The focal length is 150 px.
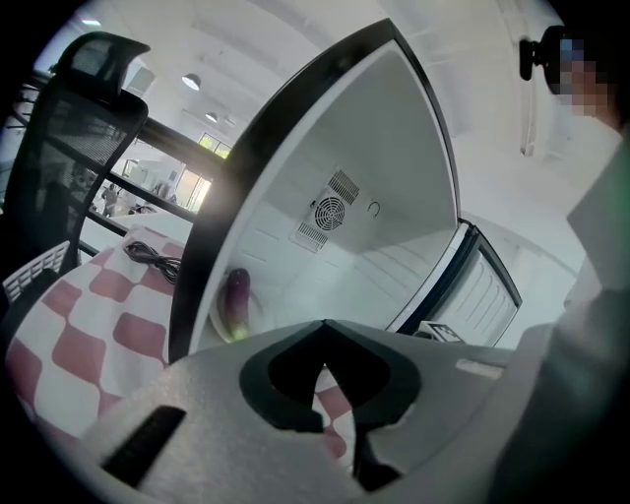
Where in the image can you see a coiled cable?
[152, 258]

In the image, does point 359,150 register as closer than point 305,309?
Yes

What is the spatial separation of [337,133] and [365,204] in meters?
0.211

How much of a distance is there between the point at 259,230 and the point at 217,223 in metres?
0.228

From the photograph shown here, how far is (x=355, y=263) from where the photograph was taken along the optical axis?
0.467 m

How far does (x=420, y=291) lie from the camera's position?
306 millimetres

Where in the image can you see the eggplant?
(236, 294)

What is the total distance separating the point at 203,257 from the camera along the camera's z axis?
0.281ft

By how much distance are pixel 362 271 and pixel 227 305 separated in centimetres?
36.6

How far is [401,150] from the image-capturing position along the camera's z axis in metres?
0.190

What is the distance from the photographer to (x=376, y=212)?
42.6 cm

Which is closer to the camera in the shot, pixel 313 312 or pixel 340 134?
pixel 340 134

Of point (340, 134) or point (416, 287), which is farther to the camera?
point (416, 287)

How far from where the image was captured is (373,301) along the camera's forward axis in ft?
1.249

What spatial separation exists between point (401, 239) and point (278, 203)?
1.090 ft

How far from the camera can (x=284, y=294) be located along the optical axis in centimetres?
40.0

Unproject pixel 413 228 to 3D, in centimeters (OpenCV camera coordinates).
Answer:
(25.9, -5.8, 36.0)

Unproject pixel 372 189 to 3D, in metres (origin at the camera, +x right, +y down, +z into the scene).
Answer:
(0.146, -0.164, 0.371)

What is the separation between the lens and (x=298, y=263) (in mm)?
386
